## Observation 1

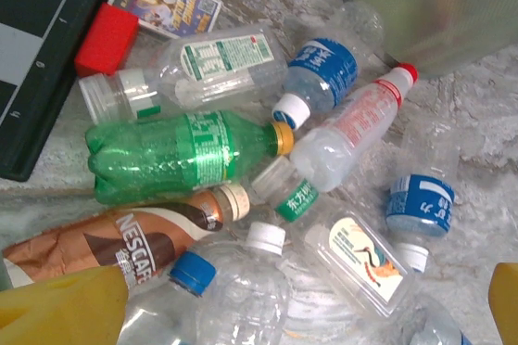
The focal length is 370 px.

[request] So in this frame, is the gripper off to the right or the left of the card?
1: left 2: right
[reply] 2
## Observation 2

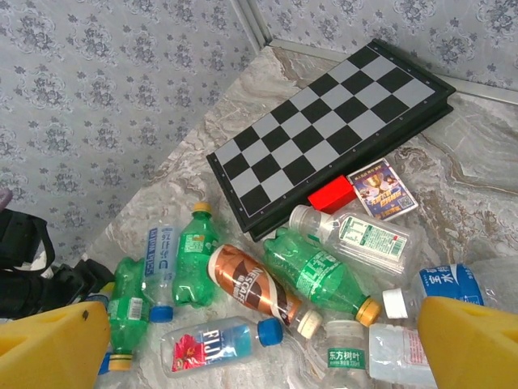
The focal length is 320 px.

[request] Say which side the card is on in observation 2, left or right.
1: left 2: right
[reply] 2
